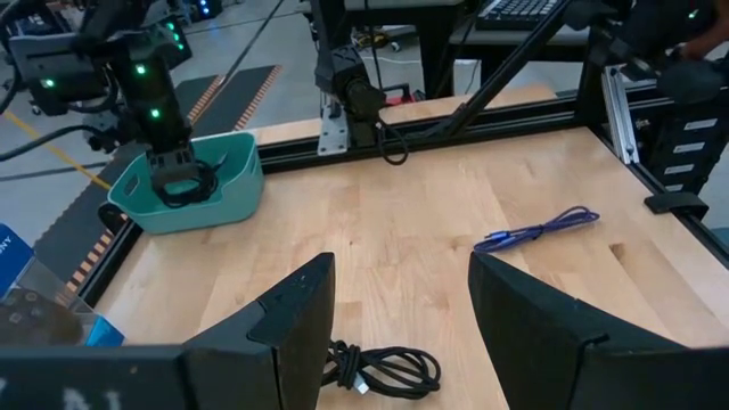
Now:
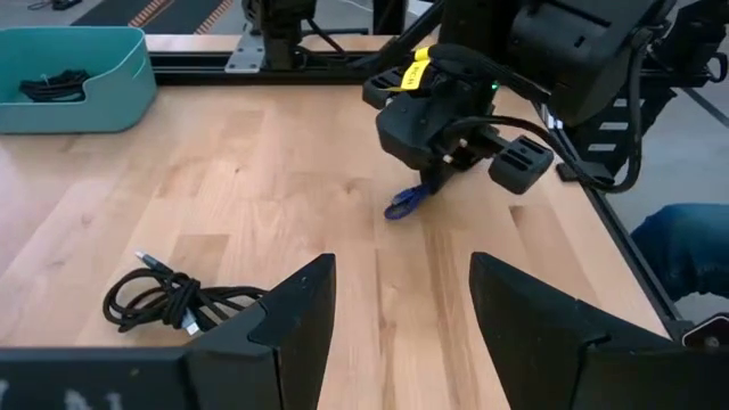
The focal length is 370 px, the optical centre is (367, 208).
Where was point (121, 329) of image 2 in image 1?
hidden
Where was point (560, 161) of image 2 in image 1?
[648, 194]
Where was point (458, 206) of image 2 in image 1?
[559, 251]
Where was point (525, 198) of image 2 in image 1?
[622, 235]
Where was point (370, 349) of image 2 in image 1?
hidden
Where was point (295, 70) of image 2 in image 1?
[377, 144]
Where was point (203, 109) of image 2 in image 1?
[306, 191]
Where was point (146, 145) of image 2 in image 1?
[268, 229]
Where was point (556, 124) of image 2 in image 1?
[632, 158]
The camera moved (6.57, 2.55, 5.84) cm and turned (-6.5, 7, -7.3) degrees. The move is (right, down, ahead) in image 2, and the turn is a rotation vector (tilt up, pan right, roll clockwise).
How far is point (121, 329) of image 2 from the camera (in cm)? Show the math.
In image 1: hidden, so can't triangulate
Depth ≈ 27.2 cm
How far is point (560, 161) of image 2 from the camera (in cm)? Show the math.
In image 1: (648, 194)
Lens distortion: small
With the camera's turn undone = (648, 194) rotated by (6.5, -7, 7.3) degrees = (586, 185)
Parallax in x = 586 - 560 = 26 px
Pixels from centre = 586 - 367 = 219 px
Depth = (focal length · move right - pixels from centre · move ahead) / parallax = (370 · 6.57 - 219 · 5.84) / 26 = (2430.9 - 1278.96) / 26 = 1151.94 / 26 = 44.3 cm
